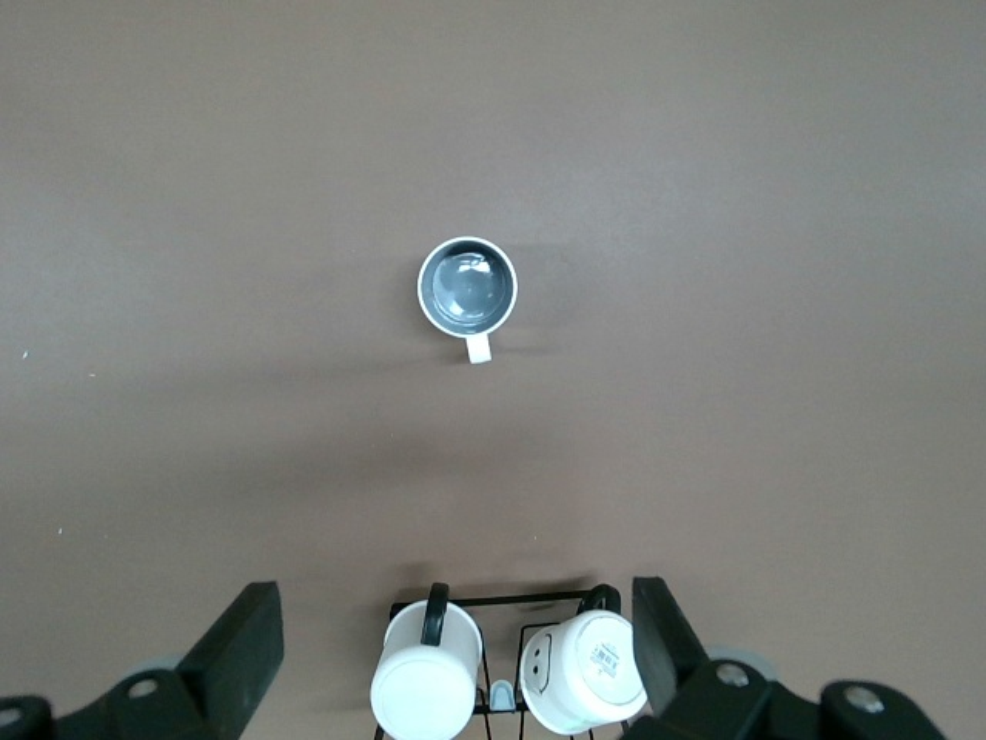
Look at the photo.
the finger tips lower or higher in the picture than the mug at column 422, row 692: higher
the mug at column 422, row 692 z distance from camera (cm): 48.8
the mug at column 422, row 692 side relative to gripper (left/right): left
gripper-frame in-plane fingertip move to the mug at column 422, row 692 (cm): left by 4.7; down by 24.0
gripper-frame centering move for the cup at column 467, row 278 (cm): left by 1.3; up by 10.1
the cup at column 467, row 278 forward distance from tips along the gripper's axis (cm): 40.8
